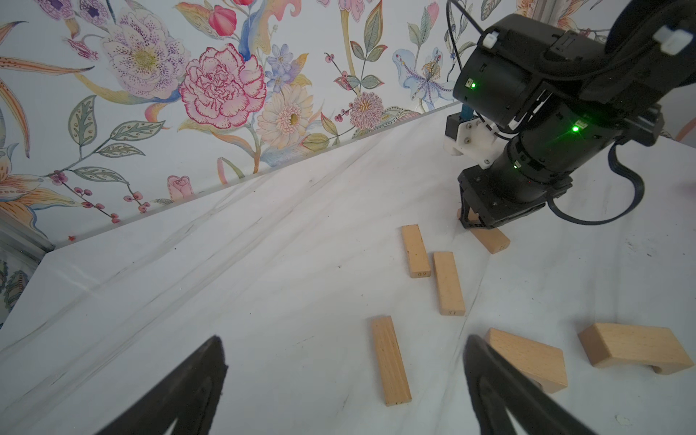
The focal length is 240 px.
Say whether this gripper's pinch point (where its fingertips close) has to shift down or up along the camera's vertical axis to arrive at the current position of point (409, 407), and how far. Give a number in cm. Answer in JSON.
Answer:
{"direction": "down", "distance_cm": 12.6}

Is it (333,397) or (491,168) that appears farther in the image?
(491,168)

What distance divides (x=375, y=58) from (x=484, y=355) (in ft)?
1.920

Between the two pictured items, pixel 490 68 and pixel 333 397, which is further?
pixel 333 397

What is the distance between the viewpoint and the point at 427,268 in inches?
12.39

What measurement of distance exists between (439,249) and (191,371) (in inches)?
12.82

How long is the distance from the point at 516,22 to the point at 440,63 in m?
0.469

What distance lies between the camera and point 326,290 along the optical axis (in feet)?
1.079

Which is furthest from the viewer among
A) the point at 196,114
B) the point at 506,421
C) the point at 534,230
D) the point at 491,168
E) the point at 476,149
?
the point at 196,114

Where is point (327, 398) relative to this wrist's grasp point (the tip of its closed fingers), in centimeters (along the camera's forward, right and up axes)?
(15.5, -1.6, -12.8)

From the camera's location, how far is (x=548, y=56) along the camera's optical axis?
0.588 feet

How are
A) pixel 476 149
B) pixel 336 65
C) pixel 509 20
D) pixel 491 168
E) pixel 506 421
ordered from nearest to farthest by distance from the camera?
1. pixel 506 421
2. pixel 509 20
3. pixel 491 168
4. pixel 476 149
5. pixel 336 65

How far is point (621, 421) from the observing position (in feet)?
0.685

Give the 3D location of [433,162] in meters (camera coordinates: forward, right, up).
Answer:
(0.478, 0.173, 0.088)

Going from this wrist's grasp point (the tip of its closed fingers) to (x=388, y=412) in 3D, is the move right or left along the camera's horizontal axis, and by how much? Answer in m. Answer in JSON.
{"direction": "right", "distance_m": 0.043}

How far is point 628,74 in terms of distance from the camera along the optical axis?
0.475 ft

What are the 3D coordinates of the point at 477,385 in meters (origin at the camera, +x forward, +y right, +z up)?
(0.085, 0.047, -0.057)

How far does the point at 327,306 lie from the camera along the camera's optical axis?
1.031 ft

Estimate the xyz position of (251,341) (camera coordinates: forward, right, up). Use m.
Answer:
(0.297, -0.113, -0.148)

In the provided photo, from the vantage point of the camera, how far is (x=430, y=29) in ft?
1.803

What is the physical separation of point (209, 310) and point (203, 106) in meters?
0.351

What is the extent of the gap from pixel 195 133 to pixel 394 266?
450 millimetres

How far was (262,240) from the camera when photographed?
40.5 cm

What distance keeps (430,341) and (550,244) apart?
21.2 centimetres

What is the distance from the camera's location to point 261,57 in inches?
18.12

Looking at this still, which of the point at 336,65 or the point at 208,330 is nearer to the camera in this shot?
the point at 208,330

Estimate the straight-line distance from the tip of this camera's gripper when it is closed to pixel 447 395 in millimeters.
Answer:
211
